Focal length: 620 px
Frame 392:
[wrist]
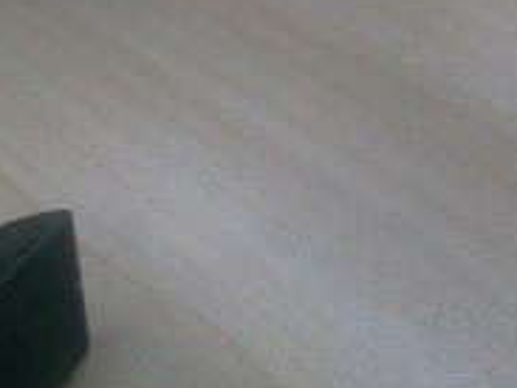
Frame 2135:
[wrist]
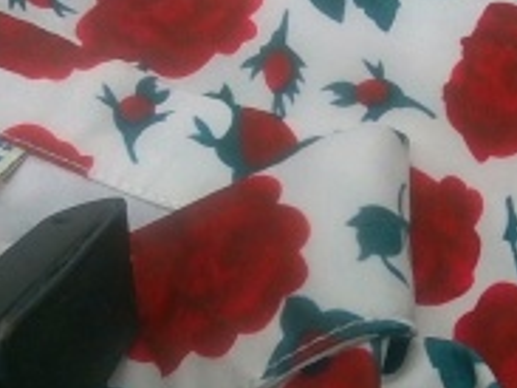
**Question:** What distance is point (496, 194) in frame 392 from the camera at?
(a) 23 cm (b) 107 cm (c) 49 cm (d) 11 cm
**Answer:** d

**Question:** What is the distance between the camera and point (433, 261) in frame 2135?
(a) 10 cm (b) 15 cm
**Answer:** a

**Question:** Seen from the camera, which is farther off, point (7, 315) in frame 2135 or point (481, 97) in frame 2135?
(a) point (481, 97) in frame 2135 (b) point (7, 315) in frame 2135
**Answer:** a

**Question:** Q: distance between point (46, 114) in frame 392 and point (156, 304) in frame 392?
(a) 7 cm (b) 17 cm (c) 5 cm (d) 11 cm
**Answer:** c

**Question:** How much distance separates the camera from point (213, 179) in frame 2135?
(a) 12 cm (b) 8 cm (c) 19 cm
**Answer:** a

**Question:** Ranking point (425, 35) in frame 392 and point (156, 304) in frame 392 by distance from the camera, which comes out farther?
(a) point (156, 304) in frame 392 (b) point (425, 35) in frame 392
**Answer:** b

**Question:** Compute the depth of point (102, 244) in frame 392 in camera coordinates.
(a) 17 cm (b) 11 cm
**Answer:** b

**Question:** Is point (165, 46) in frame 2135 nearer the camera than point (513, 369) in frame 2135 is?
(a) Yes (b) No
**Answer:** b

